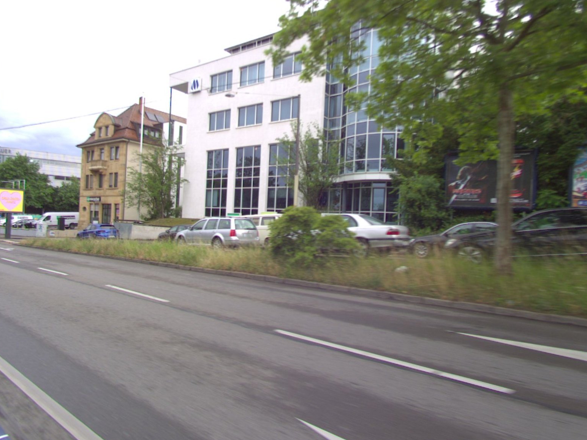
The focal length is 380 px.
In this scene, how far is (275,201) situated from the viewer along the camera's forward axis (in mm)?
30004

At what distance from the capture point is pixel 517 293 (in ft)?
23.2

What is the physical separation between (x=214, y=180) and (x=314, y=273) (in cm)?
2572

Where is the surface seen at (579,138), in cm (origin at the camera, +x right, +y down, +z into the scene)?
(1170, -325, 1631)

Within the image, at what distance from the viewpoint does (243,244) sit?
40.5 ft

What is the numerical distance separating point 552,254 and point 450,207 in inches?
492

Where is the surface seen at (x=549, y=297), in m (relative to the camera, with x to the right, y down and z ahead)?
(4.36, 1.29, 6.78)

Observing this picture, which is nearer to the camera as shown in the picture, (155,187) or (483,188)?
(483,188)

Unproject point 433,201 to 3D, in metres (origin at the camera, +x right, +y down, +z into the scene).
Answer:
(6.84, -0.89, 19.04)

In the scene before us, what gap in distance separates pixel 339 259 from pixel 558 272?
4.99 meters

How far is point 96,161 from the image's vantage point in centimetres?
4638

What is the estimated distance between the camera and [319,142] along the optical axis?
1100 inches

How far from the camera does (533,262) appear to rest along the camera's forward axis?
767 cm

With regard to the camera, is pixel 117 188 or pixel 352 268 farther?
pixel 117 188

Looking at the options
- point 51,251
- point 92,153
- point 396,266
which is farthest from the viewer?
point 92,153

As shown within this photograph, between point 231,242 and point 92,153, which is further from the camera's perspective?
point 92,153

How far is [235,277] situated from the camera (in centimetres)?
1142

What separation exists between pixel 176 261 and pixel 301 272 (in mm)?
5951

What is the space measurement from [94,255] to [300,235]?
509 inches

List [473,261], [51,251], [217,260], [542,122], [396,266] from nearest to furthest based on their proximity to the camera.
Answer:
[473,261] < [396,266] < [217,260] < [542,122] < [51,251]

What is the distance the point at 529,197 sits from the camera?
17.6 metres

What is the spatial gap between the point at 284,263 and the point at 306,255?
1.13 meters

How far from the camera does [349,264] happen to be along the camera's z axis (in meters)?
10.6
